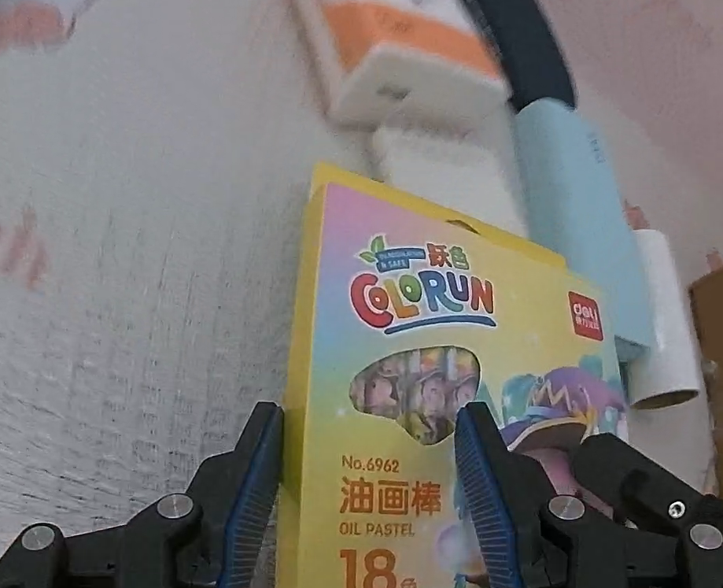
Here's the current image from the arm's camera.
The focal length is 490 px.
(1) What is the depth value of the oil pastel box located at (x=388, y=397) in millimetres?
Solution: 119
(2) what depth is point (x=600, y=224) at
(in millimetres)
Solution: 233
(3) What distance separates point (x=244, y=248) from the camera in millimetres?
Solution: 157
